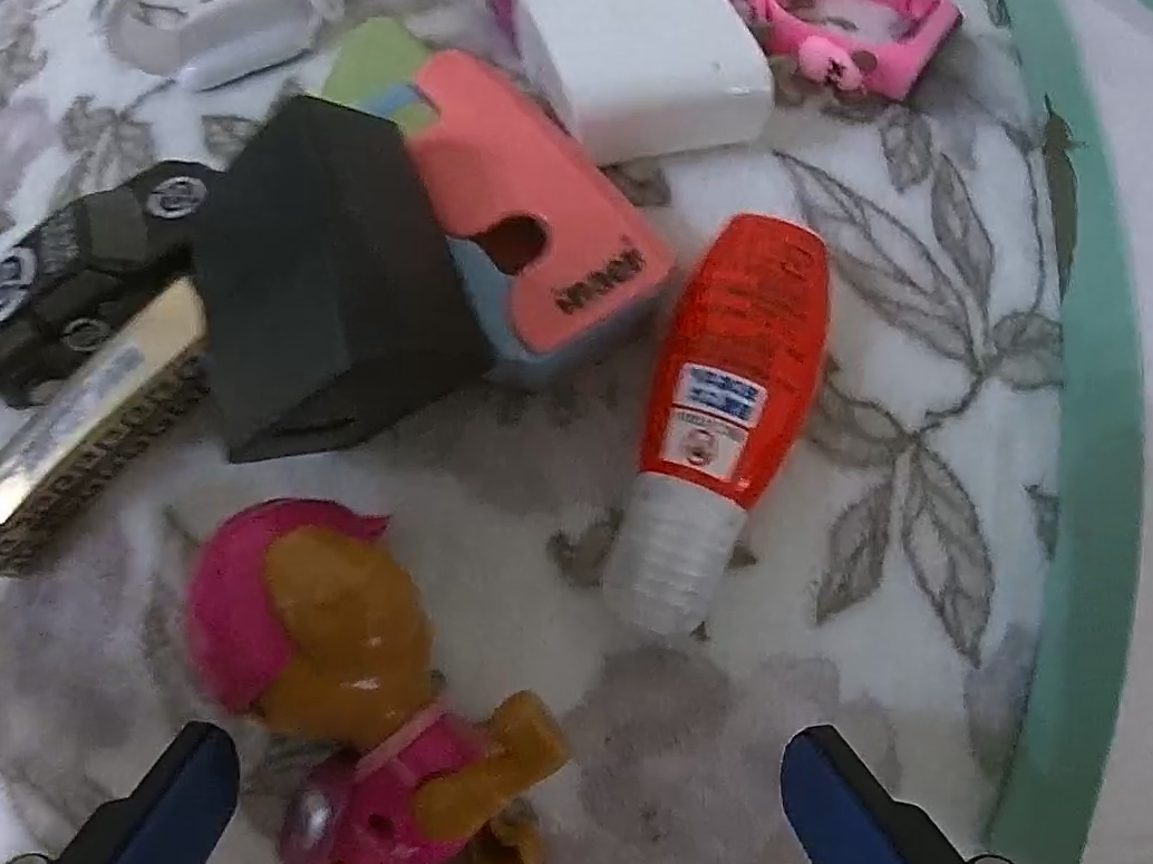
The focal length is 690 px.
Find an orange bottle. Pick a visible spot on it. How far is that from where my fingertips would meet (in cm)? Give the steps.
Where the fingertips would meet: pixel (511, 719), depth: about 12.9 cm
Orange bottle: pixel (728, 369), depth: about 10.5 cm
Forward = object depth - fingertip depth = 10.5 - 12.9 = -2.4 cm
Right of the fingertips: about 3.5 cm
Down from the fingertips: about -6.3 cm
Straight-line distance = sqrt(forward^2 + right^2 + down^2) = sqrt((-2.4)^2 + 3.5^2 + (-6.3)^2) = 7.6 cm
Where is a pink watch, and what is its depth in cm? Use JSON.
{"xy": [851, 18], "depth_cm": 13.0}
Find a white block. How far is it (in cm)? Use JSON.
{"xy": [645, 46], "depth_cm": 10.6}
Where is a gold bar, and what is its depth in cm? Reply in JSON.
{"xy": [81, 436], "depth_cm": 11.4}
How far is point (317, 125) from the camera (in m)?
0.090
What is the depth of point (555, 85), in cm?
11.2
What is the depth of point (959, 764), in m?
0.111
